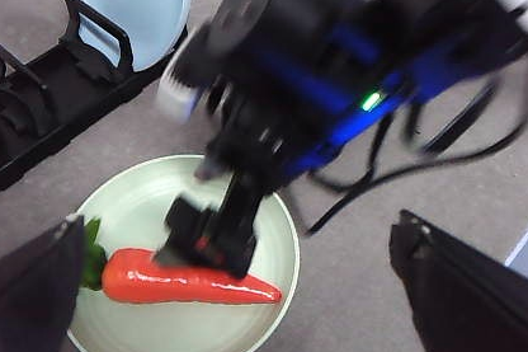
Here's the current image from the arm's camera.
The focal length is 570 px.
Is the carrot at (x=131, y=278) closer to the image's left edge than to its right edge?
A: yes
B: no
A
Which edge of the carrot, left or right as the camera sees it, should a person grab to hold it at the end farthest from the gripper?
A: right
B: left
B
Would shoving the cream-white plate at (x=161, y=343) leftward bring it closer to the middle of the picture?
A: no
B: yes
A
